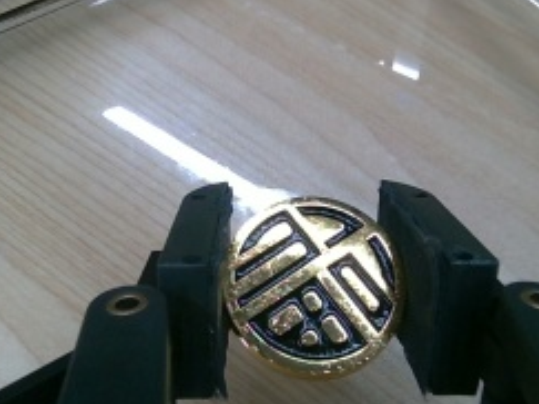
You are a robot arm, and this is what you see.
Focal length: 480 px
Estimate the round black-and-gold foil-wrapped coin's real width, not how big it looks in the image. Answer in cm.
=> 2.7 centimetres or so.
